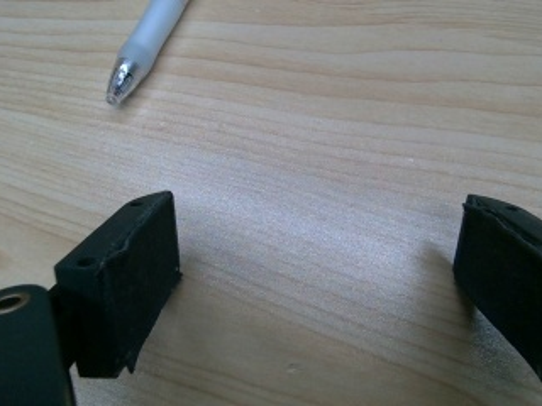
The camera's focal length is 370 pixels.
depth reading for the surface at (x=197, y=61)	0.140 meters
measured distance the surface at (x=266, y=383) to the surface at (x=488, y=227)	0.063 meters
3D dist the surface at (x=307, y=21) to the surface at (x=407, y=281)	0.110 meters
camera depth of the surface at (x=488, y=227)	0.075 meters
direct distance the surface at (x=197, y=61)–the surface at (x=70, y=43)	0.052 meters
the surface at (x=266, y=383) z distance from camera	0.090 meters
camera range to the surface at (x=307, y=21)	0.149 meters
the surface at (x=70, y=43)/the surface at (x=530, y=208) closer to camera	the surface at (x=530, y=208)
